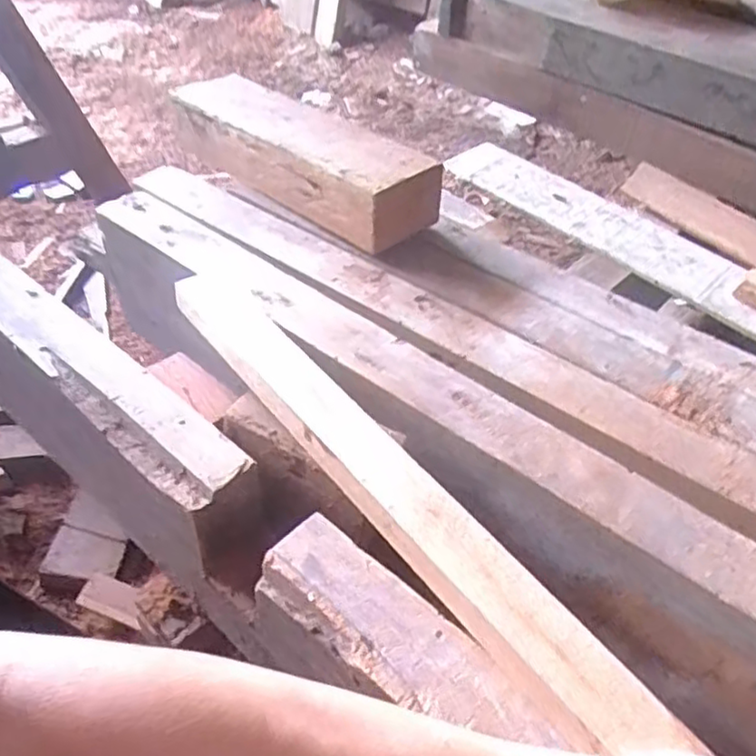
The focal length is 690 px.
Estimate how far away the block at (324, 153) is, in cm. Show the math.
Edge pixels: (172, 92), (435, 223)
Real size ~ 27.7 cm
Size in the image = sqrt((435 - 172)**2 + (223 - 92)**2) = 294 px
Distance = focal length * real size / size in the image = 690 * 27.7 / 294 = 65.0 cm
